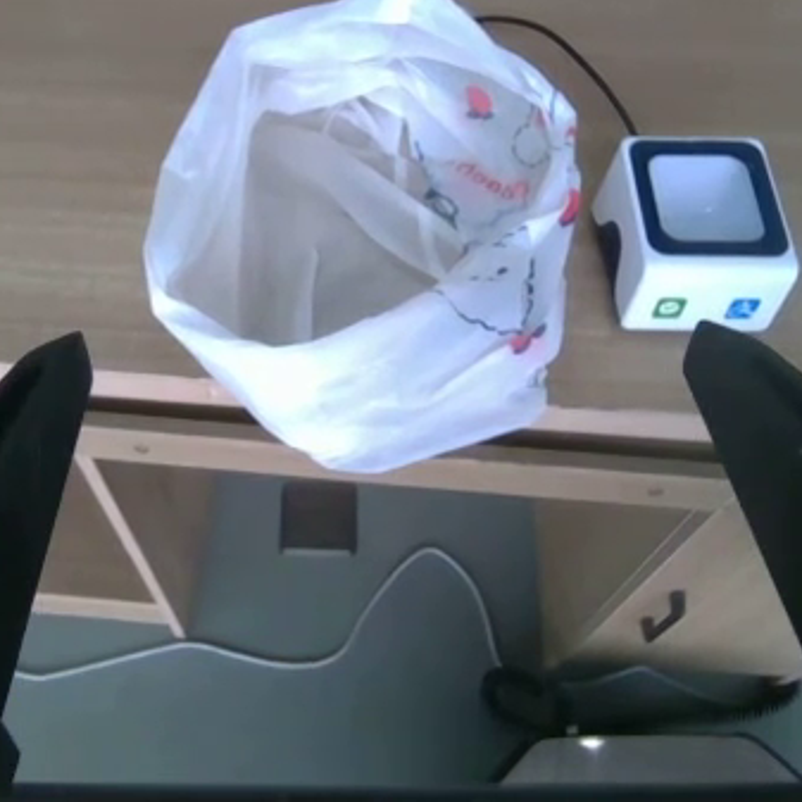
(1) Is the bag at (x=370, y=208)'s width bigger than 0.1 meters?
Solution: yes
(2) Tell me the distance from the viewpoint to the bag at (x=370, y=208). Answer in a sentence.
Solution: Measured from the camera, the bag at (x=370, y=208) is 0.538 meters away.
